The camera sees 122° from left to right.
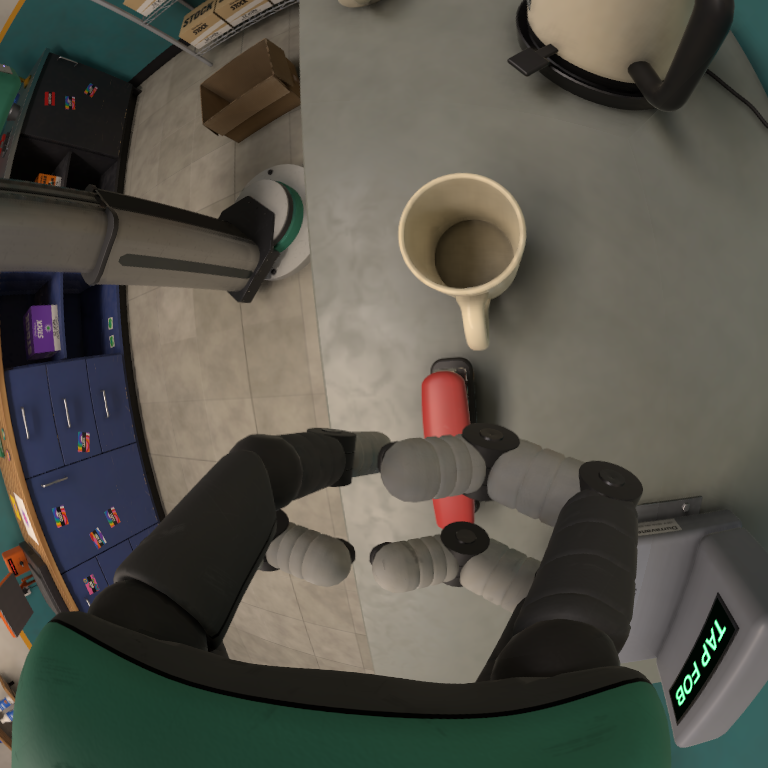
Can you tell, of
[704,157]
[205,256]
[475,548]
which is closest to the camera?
[475,548]

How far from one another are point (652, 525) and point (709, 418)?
0.368 ft

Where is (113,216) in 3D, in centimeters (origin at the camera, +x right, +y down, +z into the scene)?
(-63.2, -39.1, 61.6)

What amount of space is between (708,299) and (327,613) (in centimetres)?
188.4

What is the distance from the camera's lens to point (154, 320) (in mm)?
1632

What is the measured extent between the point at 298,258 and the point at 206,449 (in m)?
1.032

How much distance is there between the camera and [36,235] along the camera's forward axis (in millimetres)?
462

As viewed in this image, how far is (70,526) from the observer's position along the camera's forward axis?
120.7 cm

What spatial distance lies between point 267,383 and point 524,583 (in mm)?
1435

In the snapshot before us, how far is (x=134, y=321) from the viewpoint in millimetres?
1701

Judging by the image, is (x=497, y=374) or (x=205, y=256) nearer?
(x=497, y=374)

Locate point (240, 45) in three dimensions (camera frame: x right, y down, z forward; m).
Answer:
(-0.779, -1.837, 1.236)

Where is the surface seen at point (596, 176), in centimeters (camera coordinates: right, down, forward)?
(18.6, -18.1, 24.2)

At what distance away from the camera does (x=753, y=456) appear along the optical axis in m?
0.219

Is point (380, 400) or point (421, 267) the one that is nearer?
point (421, 267)

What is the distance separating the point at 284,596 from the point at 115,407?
135.2 cm

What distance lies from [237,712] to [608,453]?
33.4cm

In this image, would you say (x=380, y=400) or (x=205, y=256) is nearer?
(x=380, y=400)

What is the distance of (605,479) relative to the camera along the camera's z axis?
0.233ft

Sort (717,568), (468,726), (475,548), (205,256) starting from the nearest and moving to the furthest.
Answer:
1. (468,726)
2. (475,548)
3. (717,568)
4. (205,256)

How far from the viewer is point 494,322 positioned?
0.968ft

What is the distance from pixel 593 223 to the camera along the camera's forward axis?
0.252m

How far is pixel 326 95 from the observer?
308mm
